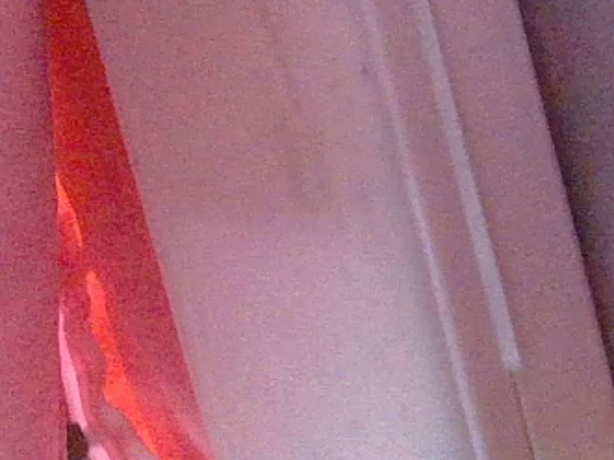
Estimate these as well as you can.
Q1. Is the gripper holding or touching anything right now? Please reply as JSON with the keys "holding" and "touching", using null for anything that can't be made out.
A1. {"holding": null, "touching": null}

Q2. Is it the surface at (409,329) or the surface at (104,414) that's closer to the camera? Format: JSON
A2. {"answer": "surface at (409,329)"}

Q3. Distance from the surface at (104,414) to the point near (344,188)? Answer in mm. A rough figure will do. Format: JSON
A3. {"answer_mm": 150}

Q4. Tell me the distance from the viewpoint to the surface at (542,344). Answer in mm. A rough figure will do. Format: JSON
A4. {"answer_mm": 85}

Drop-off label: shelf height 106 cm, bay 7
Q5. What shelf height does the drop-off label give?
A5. 106 cm

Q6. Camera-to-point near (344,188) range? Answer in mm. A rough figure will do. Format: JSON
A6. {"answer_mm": 88}

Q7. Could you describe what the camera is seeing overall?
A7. The view is a grainy, pink-tinted close-up of a pale, smooth surface running diagonally through the frame, with thin lighter lines along its right side. On the left there is a bright red-orange, shiny strip beside a pink edge, and the far right is darker and purplish.

